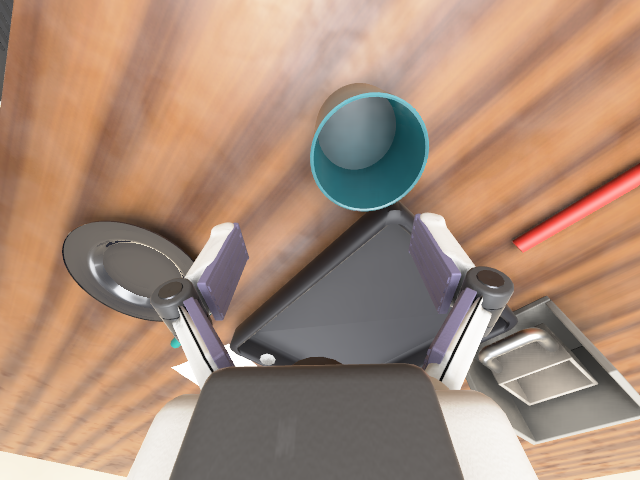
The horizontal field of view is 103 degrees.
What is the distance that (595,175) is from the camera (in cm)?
23.5

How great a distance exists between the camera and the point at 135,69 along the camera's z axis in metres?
0.196

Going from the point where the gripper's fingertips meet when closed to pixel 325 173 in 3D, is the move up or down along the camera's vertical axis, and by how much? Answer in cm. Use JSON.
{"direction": "up", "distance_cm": 4.9}

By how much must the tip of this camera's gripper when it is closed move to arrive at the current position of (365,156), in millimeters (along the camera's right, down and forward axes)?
(37, -74, 91)

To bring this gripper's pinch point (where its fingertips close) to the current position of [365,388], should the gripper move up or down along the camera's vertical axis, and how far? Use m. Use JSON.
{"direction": "down", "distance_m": 0.019}

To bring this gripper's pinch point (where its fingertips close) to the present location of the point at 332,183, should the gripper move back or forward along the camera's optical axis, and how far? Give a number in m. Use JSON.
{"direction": "forward", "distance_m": 0.052}

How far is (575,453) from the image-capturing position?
0.637 meters

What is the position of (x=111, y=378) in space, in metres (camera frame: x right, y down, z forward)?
(-0.390, 0.259, 0.474)

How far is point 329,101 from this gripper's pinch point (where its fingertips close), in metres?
0.102

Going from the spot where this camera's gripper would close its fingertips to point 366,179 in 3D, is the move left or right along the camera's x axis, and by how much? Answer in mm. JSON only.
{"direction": "right", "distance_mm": 35}

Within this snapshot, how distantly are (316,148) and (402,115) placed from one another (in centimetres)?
6.5

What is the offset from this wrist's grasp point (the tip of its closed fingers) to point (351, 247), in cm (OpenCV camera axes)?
(2.7, 0.8, 10.9)

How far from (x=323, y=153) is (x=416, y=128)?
0.089 meters

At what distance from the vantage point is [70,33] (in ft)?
0.605

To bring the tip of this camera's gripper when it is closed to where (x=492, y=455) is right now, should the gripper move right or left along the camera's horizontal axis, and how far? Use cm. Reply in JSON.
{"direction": "right", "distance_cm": 2.5}

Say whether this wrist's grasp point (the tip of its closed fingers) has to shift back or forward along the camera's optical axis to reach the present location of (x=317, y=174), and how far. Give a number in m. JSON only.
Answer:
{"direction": "forward", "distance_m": 0.028}

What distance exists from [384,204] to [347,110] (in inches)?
3.62

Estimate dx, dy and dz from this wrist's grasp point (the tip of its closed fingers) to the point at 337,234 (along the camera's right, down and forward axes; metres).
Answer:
(0.016, -0.005, 0.142)

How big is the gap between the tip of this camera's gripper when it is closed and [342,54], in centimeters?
14.7

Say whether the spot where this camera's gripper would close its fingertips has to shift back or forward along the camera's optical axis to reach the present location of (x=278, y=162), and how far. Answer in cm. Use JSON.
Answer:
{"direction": "forward", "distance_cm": 9.9}
